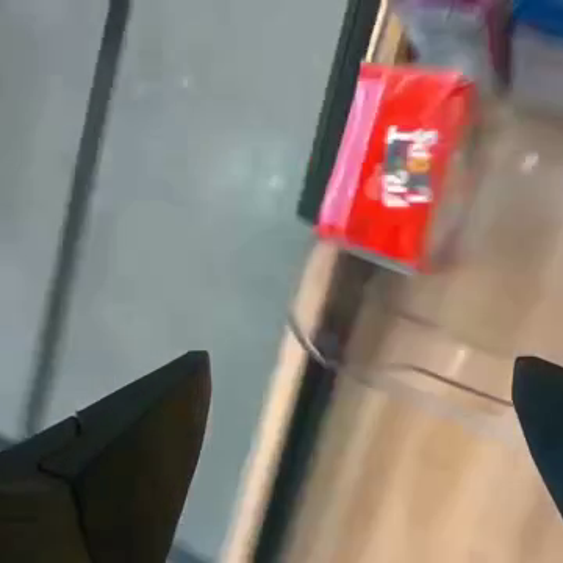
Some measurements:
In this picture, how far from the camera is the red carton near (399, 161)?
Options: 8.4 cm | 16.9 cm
16.9 cm
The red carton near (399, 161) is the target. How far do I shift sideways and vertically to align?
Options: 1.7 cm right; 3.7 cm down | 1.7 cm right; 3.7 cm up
1.7 cm right; 3.7 cm up
